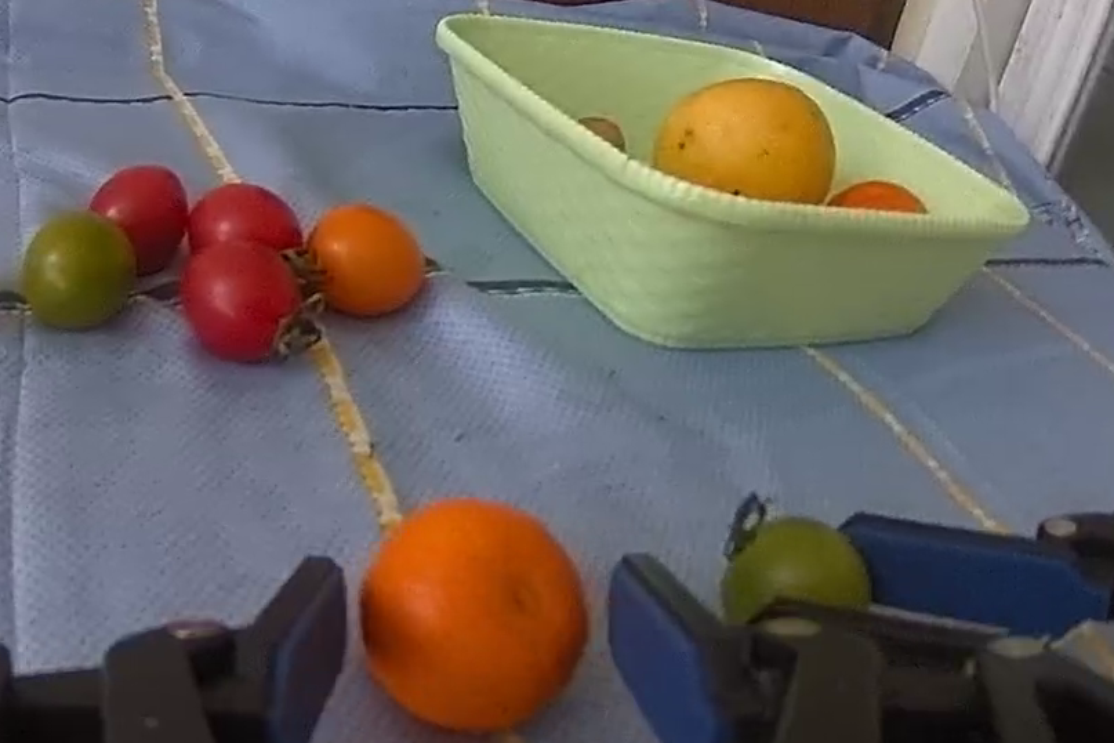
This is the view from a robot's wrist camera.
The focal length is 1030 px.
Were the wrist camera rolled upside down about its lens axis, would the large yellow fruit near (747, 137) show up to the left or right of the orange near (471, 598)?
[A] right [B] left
B
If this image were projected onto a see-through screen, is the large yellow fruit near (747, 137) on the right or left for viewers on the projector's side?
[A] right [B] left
A
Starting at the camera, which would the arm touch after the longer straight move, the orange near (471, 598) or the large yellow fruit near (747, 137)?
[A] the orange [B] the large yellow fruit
B
